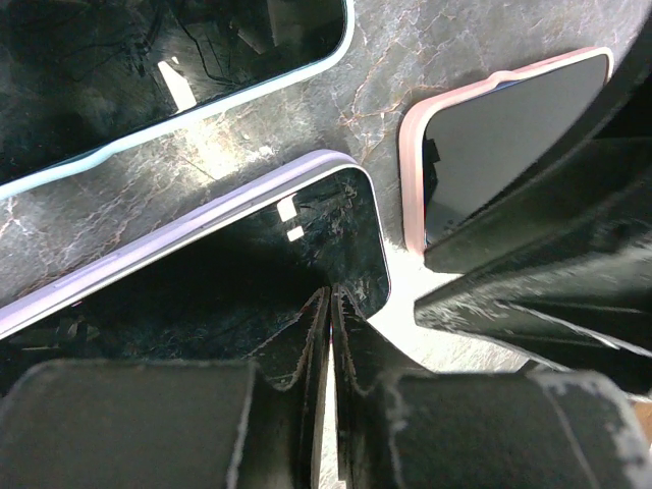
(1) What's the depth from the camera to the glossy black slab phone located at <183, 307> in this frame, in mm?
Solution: About 124 millimetres
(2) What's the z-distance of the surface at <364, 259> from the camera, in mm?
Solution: About 157 millimetres
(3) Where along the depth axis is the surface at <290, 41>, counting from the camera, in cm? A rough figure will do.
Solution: About 12 centimetres
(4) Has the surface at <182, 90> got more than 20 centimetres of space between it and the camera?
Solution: No
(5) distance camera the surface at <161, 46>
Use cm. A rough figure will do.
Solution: About 10 centimetres
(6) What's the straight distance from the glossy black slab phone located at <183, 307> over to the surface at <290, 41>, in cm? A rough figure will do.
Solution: About 9 centimetres
